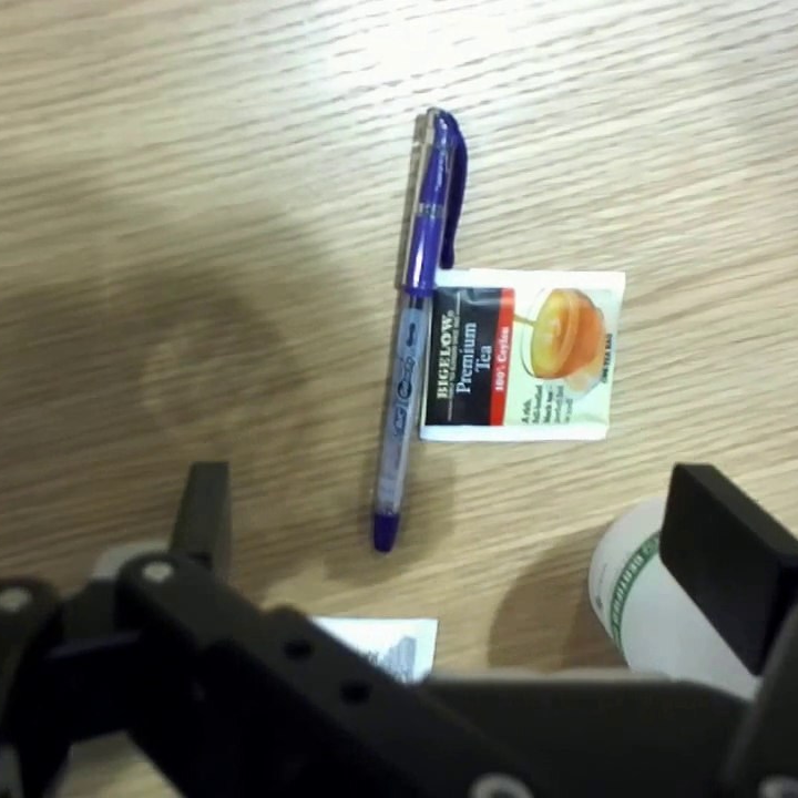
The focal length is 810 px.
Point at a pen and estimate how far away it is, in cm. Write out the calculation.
Position in the image: (441, 151)
Opposite edges: (396, 537), (445, 112)
Apparent span = √((445 − 396)² + (537 − 112)²) = 428 px
Physical span ≈ 13.8 cm
Depth = focal length × physical span / apparent span = 810 × 13.8 / 428 = 26.1 cm
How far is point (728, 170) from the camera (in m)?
0.26
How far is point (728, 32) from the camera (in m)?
0.24
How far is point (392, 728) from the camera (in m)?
0.08
